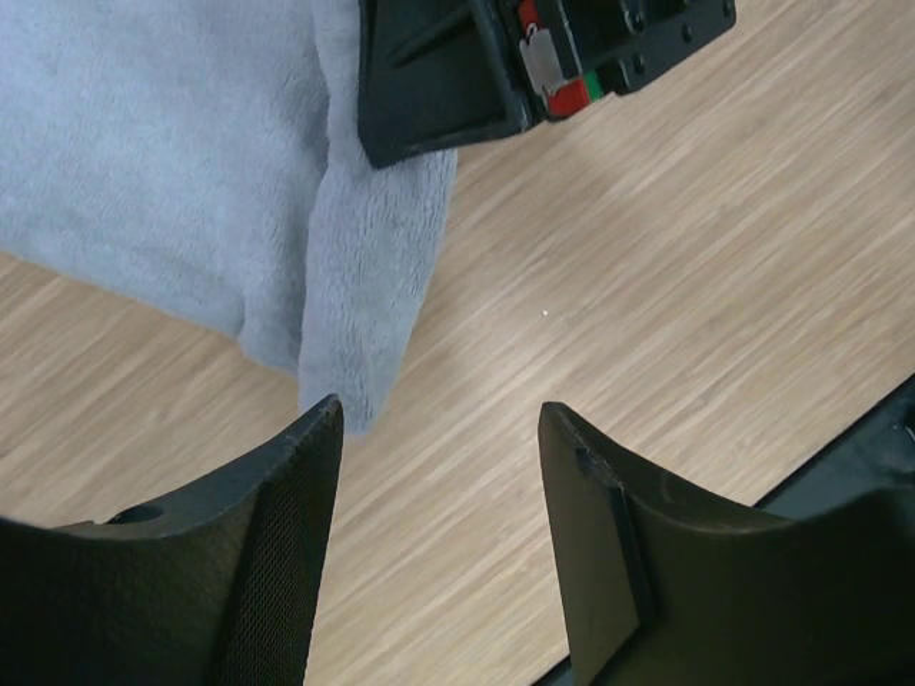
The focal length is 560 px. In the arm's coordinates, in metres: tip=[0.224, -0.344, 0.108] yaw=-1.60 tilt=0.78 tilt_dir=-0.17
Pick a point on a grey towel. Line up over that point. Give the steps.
Grey towel: pixel (186, 172)
Spot straight below the gripper: (418, 364)
Error right in the picture ≈ -0.087 m
Error up in the picture ≈ 0.077 m
Picture right, in the arm's axes = (cos(yaw), sin(yaw)) = (cos(-1.60), sin(-1.60)) = (-0.029, -1.000)
Picture up, in the arm's axes = (-sin(yaw), cos(yaw)) = (1.000, -0.029)
Move = error right * picture right + error up * picture up = -0.087 * (-0.029, -1.000) + 0.077 * (1.000, -0.029) = (0.080, 0.085) m
New position = tip + move = (0.224, -0.344) + (0.080, 0.085) = (0.304, -0.259) m
Length of the move = sqrt(0.080^2 + 0.085^2) = 0.117 m
Lined up to begin with (within 0.02 m)? 0.117 >= 0.02, so no
